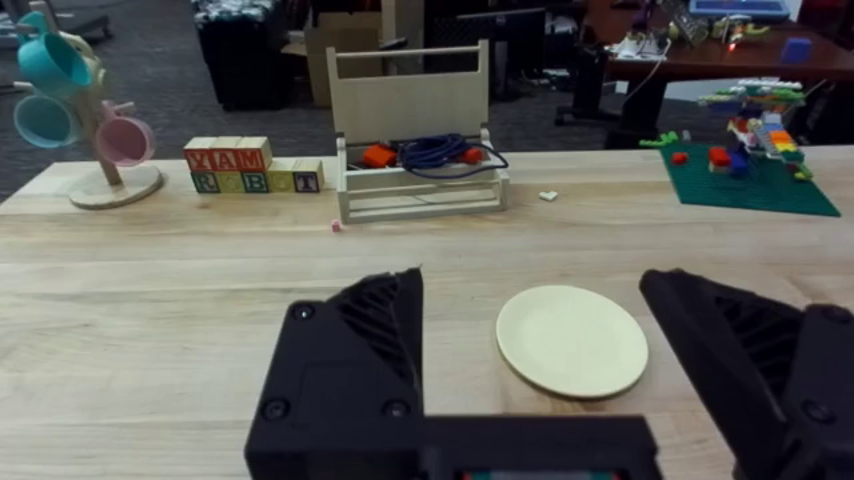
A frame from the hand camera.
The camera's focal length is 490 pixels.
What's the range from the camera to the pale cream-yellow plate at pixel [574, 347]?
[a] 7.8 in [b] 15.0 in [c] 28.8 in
[b]
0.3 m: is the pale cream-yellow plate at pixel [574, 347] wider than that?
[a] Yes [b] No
[b]
